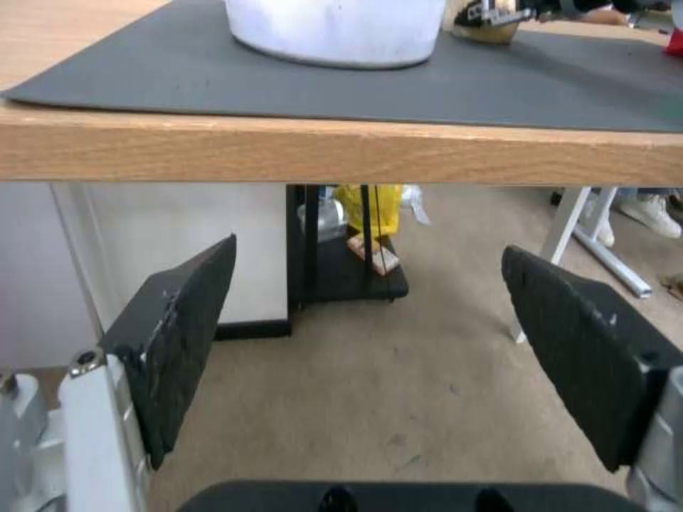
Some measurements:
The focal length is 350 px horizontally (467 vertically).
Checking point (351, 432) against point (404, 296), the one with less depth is point (351, 432).
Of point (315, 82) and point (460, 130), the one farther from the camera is point (315, 82).
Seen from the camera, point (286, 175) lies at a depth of 186 mm.
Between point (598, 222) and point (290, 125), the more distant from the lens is point (598, 222).
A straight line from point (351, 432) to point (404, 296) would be 456 mm long.
